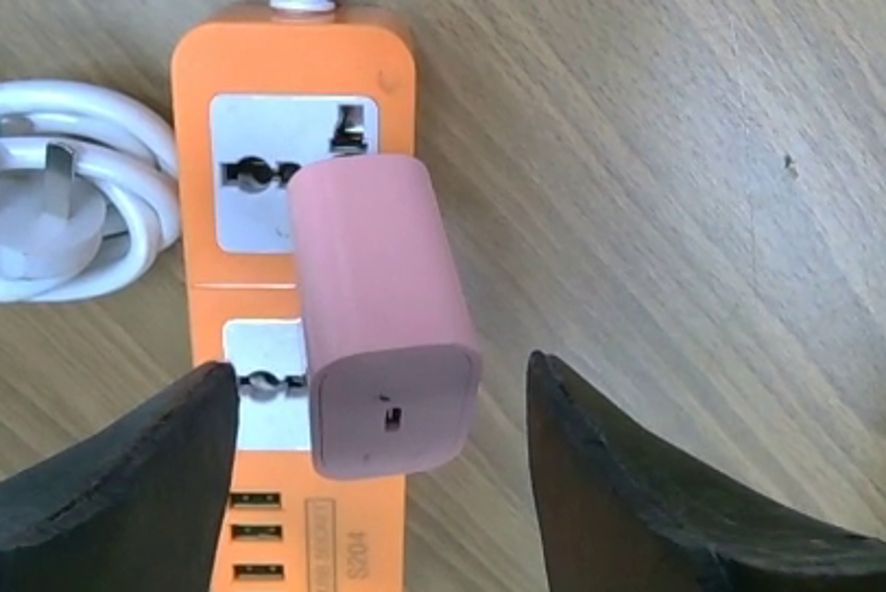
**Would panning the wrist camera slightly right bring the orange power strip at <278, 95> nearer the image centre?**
No

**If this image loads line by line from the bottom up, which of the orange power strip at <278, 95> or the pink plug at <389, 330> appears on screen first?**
The pink plug

